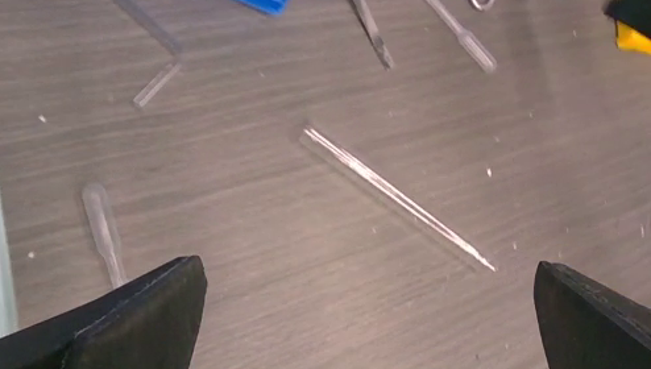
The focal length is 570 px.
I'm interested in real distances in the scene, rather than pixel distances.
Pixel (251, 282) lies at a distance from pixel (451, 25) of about 251 millimetres.
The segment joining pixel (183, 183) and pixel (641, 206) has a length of 414 millimetres.
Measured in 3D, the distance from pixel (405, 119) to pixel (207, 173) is 150 millimetres.
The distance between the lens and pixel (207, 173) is 352 millimetres.
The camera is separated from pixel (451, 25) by 443 millimetres.
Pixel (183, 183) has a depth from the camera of 346 millimetres.
